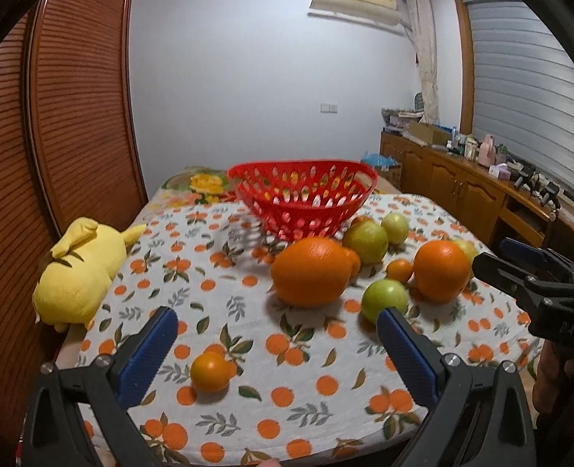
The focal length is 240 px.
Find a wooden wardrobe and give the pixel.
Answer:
(49, 137)

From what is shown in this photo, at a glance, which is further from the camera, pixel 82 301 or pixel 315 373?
pixel 82 301

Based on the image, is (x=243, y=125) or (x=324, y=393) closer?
(x=324, y=393)

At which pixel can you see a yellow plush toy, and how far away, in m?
(80,270), 0.419 m

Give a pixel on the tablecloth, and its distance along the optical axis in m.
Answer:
[243,331], 0.238 m

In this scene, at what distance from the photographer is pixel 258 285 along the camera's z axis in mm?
300

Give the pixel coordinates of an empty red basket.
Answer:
(303,200)

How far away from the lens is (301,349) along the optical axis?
219 mm

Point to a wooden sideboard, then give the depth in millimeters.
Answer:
[474, 191], 1151 millimeters

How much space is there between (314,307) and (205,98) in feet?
7.18

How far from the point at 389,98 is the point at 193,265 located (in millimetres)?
2536

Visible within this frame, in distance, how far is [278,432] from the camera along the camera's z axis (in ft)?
0.48

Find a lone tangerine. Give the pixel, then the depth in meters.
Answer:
[210, 372], 0.166 meters

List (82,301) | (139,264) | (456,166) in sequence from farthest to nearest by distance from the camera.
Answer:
(456,166)
(82,301)
(139,264)

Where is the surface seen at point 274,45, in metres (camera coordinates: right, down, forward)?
(-0.098, -1.705, 1.646)

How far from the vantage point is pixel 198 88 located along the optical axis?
176.6cm

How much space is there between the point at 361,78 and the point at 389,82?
33.5 centimetres

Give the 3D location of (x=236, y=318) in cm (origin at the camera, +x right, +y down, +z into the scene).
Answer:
(-5.7, 9.6, 25.4)

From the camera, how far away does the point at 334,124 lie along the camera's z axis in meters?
2.14

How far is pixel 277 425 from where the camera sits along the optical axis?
0.496 feet

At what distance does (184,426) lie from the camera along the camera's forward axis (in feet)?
0.46

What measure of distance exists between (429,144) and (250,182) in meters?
1.76

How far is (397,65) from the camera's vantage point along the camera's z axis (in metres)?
1.82
